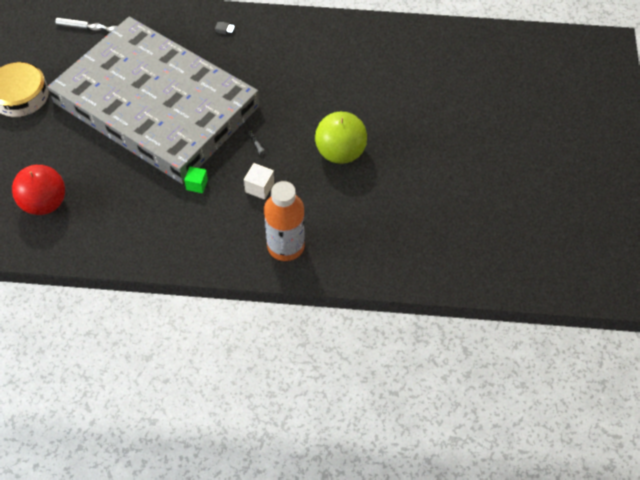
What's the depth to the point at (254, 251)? 4.0 feet
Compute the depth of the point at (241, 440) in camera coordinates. 6.2 feet
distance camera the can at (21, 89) 4.3 feet
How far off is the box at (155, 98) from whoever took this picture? 4.3 feet
